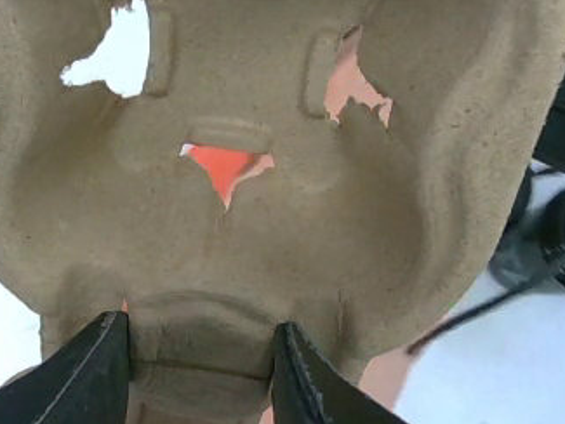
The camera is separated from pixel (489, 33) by 115 millimetres.
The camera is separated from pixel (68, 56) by 128 millimetres.
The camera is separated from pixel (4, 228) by 129 millimetres.
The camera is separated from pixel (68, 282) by 138 millimetres.
